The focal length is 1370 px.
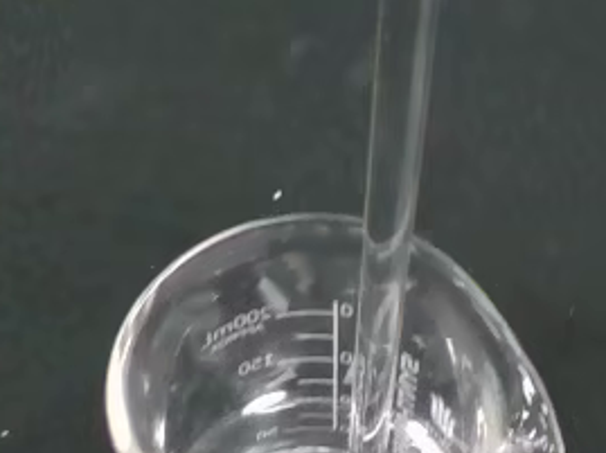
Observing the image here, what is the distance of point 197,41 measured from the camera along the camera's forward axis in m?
0.408

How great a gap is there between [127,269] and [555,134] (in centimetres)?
12.6

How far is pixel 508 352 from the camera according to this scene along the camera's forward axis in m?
0.234

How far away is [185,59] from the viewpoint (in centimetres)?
40.4

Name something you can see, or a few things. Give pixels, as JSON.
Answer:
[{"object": "clear glass rod", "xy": [406, 59]}]

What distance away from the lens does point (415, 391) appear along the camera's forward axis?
10.88 inches

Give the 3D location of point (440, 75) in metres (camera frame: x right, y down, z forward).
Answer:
(0.040, -0.044, 0.401)

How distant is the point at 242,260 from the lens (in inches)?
9.93

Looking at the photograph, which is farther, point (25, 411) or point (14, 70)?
point (14, 70)

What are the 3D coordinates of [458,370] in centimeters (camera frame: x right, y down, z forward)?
(2.9, 2.7, 25.5)

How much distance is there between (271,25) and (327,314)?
16.3 centimetres

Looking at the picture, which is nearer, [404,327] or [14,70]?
[404,327]

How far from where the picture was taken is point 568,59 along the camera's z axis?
0.405 m

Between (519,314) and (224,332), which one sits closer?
(224,332)

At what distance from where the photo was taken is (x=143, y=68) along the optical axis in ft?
1.316

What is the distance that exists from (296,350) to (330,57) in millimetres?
147

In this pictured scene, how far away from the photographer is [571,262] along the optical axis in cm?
36.0

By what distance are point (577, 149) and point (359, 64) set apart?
0.069 m
